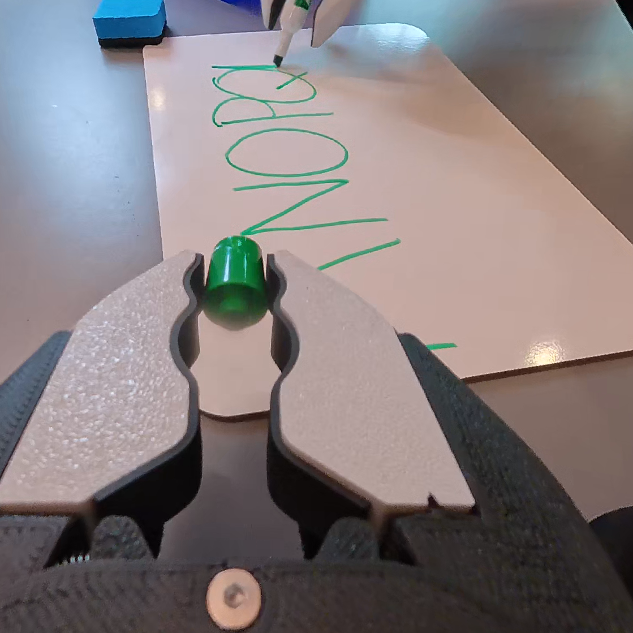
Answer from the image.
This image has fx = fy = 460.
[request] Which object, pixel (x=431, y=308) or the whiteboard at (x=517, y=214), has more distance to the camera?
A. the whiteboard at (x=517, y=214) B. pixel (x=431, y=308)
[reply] A
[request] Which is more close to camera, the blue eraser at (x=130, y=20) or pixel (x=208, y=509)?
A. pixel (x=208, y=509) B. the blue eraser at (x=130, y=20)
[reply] A
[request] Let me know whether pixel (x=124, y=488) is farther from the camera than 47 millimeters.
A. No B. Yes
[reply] B
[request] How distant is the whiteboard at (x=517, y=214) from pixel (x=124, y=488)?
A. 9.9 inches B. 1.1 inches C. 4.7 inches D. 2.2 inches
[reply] A
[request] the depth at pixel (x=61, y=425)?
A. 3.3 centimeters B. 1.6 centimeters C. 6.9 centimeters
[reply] C
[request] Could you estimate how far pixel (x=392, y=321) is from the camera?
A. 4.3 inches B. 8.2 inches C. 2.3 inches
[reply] B
